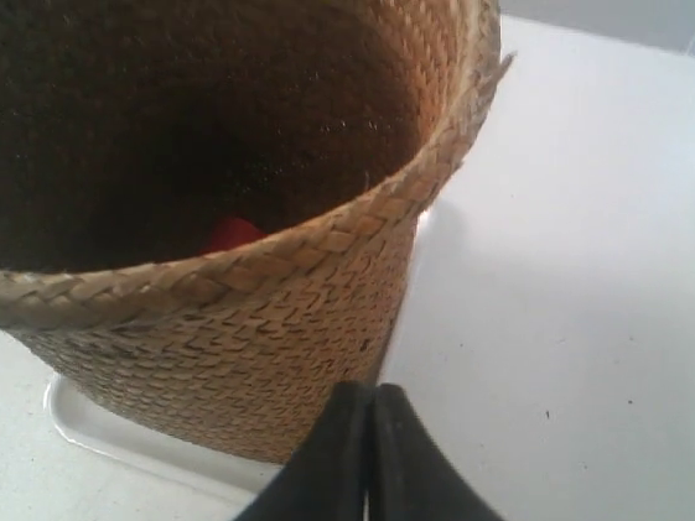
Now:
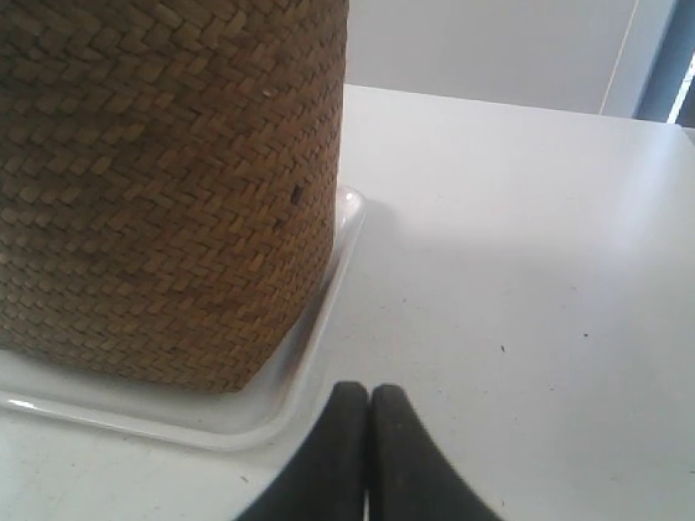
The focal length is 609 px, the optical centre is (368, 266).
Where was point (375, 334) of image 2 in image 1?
[431, 387]
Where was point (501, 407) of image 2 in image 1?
[536, 485]
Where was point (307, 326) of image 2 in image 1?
[370, 372]
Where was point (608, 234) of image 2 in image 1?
[682, 268]
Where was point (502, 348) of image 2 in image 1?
[547, 414]
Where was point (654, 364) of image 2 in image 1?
[689, 447]
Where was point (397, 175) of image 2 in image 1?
[472, 163]
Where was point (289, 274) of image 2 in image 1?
[356, 379]
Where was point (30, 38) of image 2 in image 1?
[137, 343]
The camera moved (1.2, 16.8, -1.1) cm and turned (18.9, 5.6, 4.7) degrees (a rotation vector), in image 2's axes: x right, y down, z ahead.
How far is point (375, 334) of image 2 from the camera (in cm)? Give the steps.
Match in image 1: (431, 387)
Lens distortion: small
Corrected for the turn = (431, 387) rotated by (-18.9, -5.6, -4.7) degrees = (395, 614)
Parallax in y = 614 - 334 = 280 px
Pixels from centre = 614 - 266 = 348 px
Depth = (focal length * move down - pixels from centre * move ahead) / parallax = (609 * 16.8 - 348 * (-1.1)) / 280 = (10231.2 - (-382.8)) / 280 = 10614 / 280 = 37.9 cm
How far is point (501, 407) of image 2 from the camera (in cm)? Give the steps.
Match in image 1: (536, 485)
Lens distortion: small
Corrected for the turn = (536, 485) rotated by (-18.9, -5.6, -4.7) degrees = (529, 727)
Parallax in y = 727 - 407 = 320 px
Pixels from centre = 727 - 266 = 461 px
Depth = (focal length * move down - pixels from centre * move ahead) / parallax = (609 * 16.8 - 461 * (-1.1)) / 320 = (10231.2 - (-507.1)) / 320 = 10738.3 / 320 = 33.6 cm
